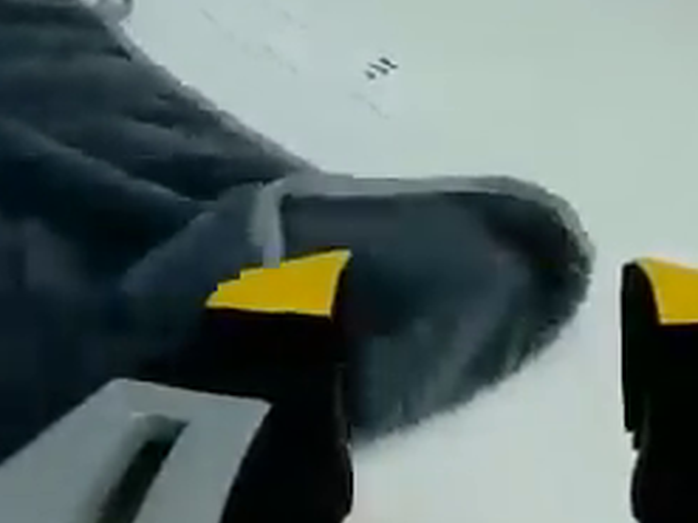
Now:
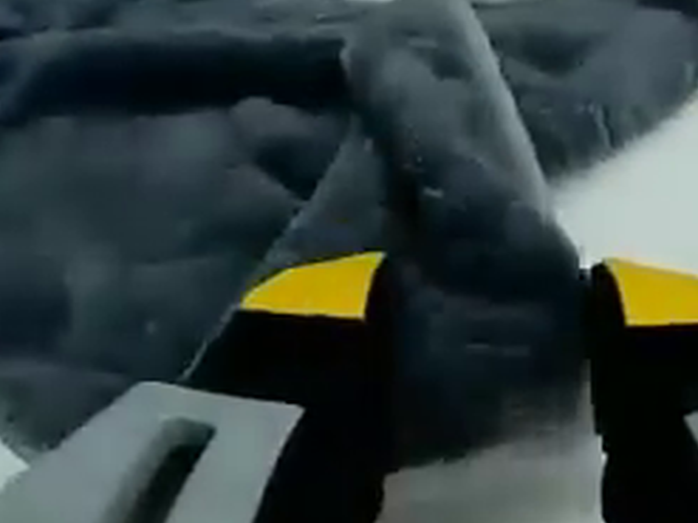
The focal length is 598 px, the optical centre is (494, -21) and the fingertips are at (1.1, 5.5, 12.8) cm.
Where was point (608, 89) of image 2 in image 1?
[422, 354]
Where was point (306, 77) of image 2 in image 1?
[102, 222]
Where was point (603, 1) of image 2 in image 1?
[455, 219]
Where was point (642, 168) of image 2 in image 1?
[432, 452]
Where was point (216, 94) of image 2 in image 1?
[3, 196]
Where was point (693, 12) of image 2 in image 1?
[545, 276]
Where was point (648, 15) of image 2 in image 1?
[495, 262]
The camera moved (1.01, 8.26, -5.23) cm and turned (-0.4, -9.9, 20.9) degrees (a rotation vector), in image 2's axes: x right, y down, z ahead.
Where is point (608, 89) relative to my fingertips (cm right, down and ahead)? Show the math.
Match in image 1: (422, 354)
Lens distortion: too large to triangulate
Depth by eye ~ 22.3 cm
Right of the camera ~ 4.4 cm
Down from the camera ~ 4.2 cm
Offset = (right, down, depth) - fingertips = (4.4, 4.2, 22.3) - (1.1, 5.5, 12.8) = (3.3, -1.3, 9.5) cm
If I closed now, would that point be between the fingertips? no
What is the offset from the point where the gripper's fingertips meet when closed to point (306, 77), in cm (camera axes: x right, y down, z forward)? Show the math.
Match in image 1: (102, 222)
Lens distortion: too large to triangulate
Depth by eye ~ 23.5 cm
Right of the camera ~ -7.7 cm
Down from the camera ~ 4.0 cm
Offset = (right, down, depth) - fingertips = (-7.7, 4.0, 23.5) - (1.1, 5.5, 12.8) = (-8.8, -1.5, 10.7) cm
If I closed now, would that point be between the fingertips? no
